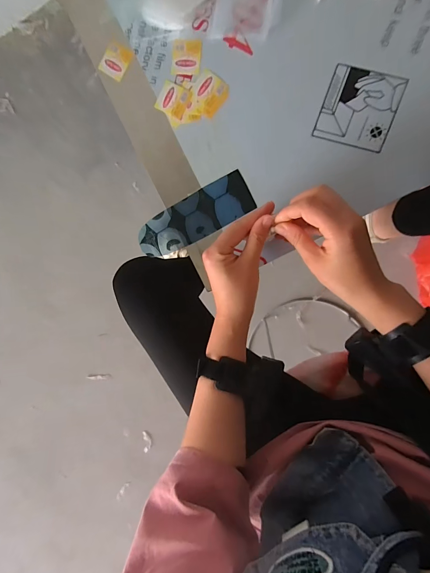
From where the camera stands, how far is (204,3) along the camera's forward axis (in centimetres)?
38.4

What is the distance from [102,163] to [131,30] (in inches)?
23.29

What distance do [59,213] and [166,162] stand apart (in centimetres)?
68.6

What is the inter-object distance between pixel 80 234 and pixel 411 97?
0.911m

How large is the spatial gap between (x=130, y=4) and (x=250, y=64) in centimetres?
18.5

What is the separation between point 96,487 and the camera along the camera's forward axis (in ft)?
3.235

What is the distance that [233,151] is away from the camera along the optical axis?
0.419m

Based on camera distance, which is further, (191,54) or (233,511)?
(191,54)

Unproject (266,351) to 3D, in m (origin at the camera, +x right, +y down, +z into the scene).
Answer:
(0.150, 0.192, 0.870)

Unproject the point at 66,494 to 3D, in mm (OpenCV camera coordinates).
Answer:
(-495, 693, 984)

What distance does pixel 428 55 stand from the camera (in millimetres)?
363

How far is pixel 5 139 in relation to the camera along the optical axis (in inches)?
36.22

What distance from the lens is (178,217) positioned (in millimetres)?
424

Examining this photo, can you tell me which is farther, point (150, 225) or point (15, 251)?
point (15, 251)

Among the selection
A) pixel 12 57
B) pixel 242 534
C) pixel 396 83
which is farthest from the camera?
pixel 12 57

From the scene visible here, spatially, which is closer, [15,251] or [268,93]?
[268,93]

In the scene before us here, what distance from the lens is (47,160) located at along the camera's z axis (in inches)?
36.31

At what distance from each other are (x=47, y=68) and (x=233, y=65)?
2.723ft

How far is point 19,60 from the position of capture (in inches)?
35.23

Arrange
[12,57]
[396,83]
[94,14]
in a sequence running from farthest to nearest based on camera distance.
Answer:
1. [12,57]
2. [94,14]
3. [396,83]

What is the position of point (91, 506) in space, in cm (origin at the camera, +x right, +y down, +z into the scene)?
(-41.7, 74.2, 99.4)

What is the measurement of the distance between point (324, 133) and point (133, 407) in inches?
36.88

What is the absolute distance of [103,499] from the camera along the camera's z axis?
99.2 cm
